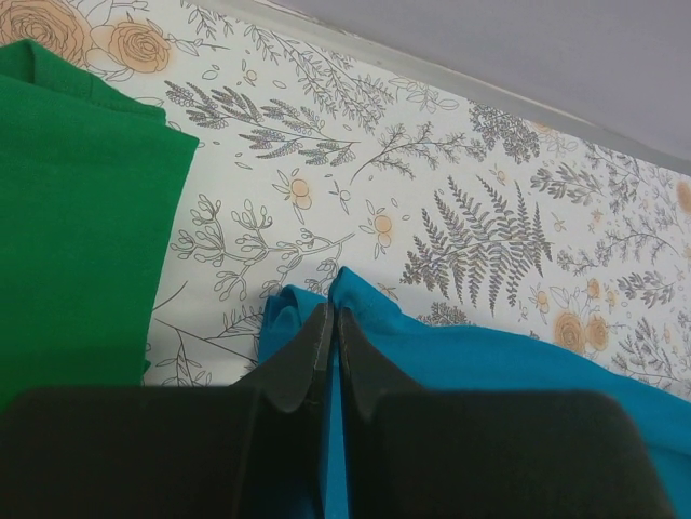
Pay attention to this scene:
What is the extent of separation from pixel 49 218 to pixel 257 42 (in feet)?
0.49

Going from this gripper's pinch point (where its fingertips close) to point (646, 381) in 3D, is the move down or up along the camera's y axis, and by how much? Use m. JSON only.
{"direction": "down", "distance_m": 0.089}

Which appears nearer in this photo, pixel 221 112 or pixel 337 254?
pixel 221 112

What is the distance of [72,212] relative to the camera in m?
0.16

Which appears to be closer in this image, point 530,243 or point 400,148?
point 400,148

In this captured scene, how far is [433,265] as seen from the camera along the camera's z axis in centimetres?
27.8

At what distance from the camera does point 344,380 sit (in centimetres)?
8.3

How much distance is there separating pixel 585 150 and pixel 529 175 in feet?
0.31

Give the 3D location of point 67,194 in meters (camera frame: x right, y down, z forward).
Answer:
(-0.105, -0.027, 0.163)

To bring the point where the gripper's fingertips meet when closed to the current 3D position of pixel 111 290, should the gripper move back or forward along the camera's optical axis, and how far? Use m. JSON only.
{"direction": "forward", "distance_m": 0.019}

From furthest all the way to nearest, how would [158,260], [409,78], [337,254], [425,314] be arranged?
[409,78]
[425,314]
[337,254]
[158,260]

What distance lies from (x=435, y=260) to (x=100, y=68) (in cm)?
21.3

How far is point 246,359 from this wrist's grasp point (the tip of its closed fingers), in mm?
79

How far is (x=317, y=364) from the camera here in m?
0.09

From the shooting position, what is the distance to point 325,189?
0.807ft

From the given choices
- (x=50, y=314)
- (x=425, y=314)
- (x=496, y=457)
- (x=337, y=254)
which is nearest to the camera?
(x=496, y=457)

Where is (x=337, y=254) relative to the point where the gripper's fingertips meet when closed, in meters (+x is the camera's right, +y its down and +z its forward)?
(0.002, -0.023, 0.094)

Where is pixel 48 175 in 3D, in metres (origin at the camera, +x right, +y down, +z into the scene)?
(-0.110, -0.033, 0.160)

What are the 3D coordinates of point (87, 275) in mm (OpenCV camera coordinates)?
(-97, 5, 164)

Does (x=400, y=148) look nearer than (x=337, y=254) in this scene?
No

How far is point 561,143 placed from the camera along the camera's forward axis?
374 mm

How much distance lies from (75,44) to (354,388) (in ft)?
0.69

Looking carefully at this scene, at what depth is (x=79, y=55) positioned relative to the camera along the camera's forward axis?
19.2 cm

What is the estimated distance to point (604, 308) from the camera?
367 millimetres

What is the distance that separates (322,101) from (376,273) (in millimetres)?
108

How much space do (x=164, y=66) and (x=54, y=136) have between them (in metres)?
0.07

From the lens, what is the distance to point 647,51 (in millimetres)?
329
